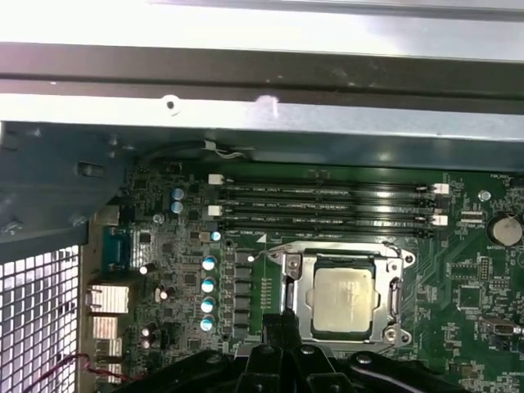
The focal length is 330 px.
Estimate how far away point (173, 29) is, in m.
0.250
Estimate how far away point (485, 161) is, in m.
0.189
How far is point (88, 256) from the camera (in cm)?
19.6
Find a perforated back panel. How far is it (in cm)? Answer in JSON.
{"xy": [37, 320], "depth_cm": 15.4}
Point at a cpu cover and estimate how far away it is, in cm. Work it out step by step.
Position in the image: (390, 297)
Endpoints: (337, 352), (339, 242)
Size in pixels = √((339 − 337)² + (352 − 242)²) = 110 px
True size ≈ 7.4 cm
Distance from the camera = focal length × true size ÷ size in pixels = 330 × 7.4 ÷ 110 = 22.2 cm
